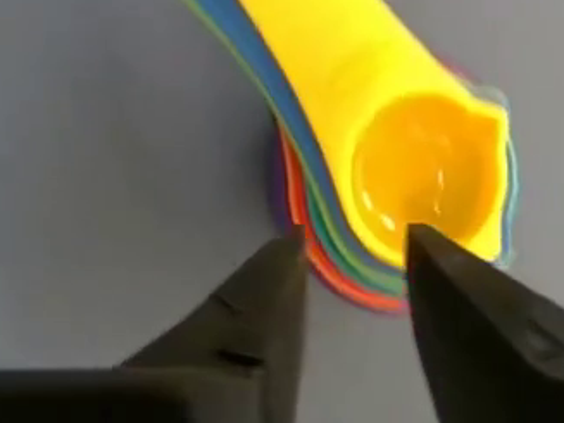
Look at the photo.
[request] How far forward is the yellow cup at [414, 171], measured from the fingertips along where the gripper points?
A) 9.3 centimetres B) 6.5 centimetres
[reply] B) 6.5 centimetres
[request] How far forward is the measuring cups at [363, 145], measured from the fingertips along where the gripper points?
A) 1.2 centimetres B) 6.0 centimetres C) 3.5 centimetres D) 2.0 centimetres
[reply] B) 6.0 centimetres
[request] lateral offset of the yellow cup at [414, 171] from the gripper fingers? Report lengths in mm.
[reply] 19 millimetres to the right
